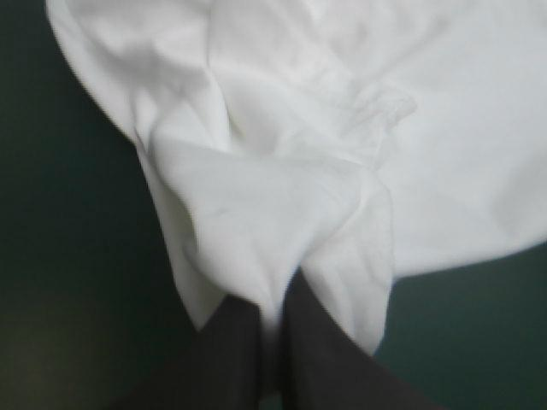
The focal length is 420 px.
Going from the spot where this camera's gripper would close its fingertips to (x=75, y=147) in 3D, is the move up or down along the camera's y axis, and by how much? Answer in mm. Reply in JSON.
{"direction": "up", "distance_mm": 51}

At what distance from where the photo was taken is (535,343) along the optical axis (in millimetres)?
232

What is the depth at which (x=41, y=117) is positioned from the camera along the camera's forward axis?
9.16 inches

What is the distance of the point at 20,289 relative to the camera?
0.717 ft

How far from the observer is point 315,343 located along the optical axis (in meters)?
0.08

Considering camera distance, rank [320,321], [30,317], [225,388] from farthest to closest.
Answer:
[30,317] → [320,321] → [225,388]

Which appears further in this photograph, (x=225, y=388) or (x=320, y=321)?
(x=320, y=321)

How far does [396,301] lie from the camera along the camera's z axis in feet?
0.75

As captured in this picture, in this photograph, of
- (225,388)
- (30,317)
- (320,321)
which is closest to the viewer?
(225,388)

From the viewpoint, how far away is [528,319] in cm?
23.4

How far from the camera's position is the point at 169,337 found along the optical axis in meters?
0.22

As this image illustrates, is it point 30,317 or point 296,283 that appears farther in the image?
point 30,317

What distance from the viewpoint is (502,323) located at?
0.23 meters

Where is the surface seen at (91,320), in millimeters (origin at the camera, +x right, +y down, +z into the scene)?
(-91, 70, 218)

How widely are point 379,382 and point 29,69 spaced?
24.6 cm

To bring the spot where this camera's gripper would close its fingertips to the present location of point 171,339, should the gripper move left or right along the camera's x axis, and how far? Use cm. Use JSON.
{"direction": "left", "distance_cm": 5.2}

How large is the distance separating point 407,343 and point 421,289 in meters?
0.03

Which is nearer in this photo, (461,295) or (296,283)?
(296,283)

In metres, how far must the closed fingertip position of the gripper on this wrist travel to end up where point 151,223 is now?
0.13

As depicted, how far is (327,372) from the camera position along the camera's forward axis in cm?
6.8

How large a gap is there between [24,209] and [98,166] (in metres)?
0.04

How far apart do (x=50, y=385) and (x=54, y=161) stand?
11.4 centimetres

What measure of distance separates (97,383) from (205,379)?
18.0 cm

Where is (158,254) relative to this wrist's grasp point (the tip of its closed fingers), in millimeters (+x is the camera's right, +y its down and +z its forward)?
(-61, 6, 105)

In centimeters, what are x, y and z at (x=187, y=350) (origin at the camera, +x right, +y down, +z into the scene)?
(-1.5, 3.0, 7.6)

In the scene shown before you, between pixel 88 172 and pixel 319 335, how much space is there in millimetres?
187

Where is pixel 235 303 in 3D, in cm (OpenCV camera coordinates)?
(-0.8, 2.6, 9.3)
